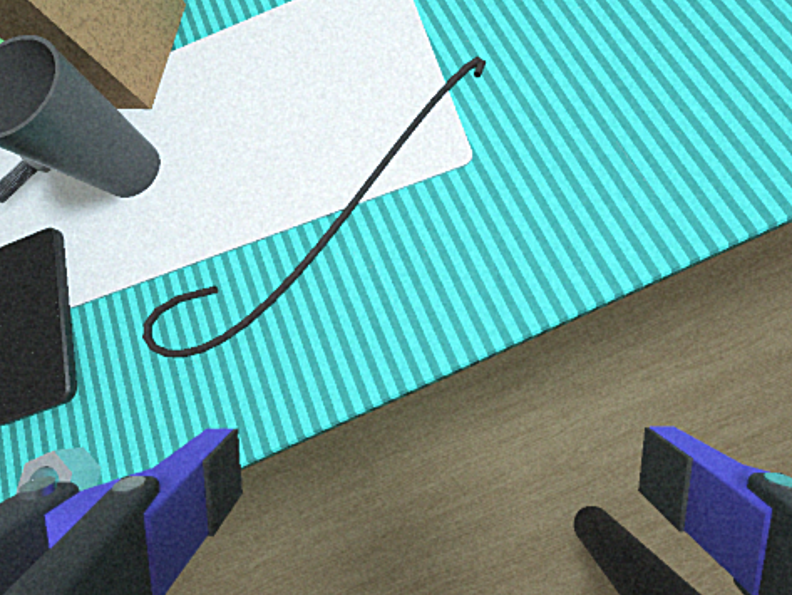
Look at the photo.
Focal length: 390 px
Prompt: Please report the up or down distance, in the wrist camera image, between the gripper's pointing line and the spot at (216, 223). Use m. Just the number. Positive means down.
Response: -0.073

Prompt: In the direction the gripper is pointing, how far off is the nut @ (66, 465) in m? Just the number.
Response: 0.150

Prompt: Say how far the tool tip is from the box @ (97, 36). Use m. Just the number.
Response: 0.379

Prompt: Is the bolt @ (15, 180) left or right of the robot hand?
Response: left

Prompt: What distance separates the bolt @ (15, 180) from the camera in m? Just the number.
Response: 0.322

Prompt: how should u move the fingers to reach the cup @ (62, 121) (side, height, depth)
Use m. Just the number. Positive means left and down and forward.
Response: 0.217, -0.130, 0.167

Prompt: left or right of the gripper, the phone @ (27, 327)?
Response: left

